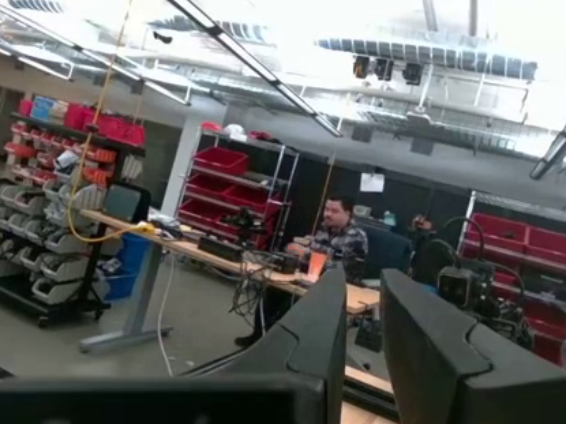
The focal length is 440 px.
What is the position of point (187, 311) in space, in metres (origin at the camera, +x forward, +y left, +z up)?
(4.029, 0.841, -0.890)

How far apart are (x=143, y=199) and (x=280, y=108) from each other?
125.20 inches

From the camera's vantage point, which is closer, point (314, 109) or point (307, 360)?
point (307, 360)

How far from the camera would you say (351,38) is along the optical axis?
3.684 metres

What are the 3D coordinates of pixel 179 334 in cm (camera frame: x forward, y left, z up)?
(344.3, 78.1, -93.8)

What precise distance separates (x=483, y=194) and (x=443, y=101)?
1.241 metres

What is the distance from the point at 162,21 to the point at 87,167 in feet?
8.348

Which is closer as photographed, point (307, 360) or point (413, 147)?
point (307, 360)

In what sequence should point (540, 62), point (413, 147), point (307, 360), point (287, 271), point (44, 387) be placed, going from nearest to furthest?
point (44, 387)
point (307, 360)
point (287, 271)
point (540, 62)
point (413, 147)

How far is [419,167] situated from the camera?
16.493ft

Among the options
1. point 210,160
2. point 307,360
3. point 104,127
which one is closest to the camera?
point 307,360

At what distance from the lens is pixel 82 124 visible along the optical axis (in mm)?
2954

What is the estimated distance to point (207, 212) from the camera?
218.99 inches

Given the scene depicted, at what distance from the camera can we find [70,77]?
5905 millimetres

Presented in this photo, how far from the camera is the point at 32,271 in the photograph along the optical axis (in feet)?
10.660

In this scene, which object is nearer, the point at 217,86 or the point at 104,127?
the point at 104,127

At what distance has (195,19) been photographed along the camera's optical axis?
405.6cm

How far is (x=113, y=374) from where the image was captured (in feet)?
8.879

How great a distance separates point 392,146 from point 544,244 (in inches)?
79.19

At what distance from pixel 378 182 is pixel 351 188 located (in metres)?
0.334

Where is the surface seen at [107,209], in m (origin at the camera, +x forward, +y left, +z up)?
(2.971, 1.130, 0.017)

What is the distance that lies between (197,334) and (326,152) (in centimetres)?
283.3

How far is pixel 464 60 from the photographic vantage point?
3.458 meters
